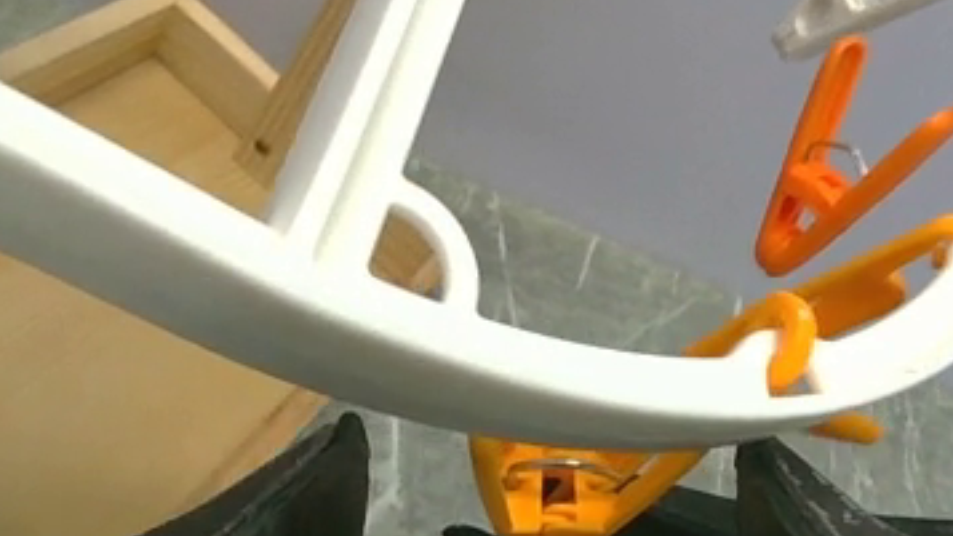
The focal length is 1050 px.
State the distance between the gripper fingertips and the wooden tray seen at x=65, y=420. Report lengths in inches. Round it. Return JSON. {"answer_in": 17}
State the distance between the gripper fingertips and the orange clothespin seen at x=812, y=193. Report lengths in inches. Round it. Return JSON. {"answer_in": 5}
